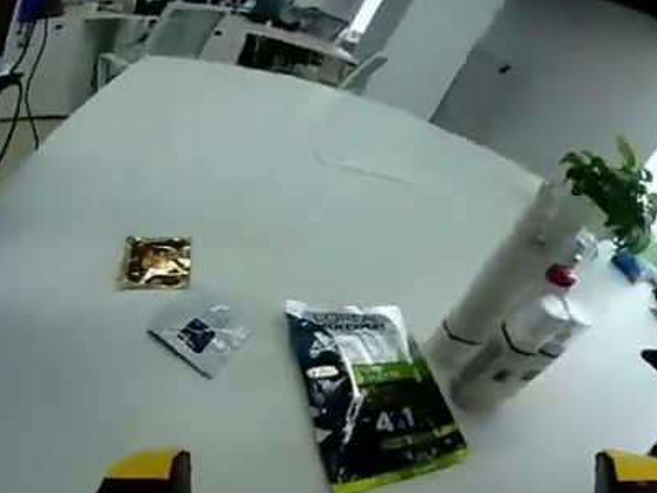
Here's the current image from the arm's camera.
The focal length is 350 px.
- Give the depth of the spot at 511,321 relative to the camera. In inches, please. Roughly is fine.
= 9
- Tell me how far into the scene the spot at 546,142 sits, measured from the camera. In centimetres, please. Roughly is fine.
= 241
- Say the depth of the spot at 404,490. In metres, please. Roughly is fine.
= 0.19
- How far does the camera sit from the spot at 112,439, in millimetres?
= 160
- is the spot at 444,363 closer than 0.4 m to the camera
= yes
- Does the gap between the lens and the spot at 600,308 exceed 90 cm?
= no
